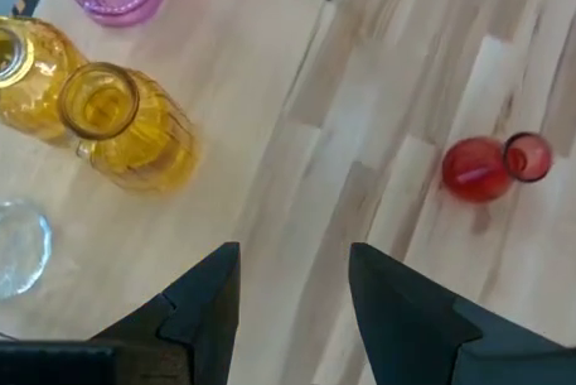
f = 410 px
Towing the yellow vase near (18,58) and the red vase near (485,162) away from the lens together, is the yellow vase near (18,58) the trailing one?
Yes.
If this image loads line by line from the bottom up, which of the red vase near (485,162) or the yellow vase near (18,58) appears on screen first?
The red vase.
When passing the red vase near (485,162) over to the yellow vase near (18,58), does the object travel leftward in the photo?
Yes.
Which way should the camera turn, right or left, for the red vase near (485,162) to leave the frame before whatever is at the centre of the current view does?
Left.
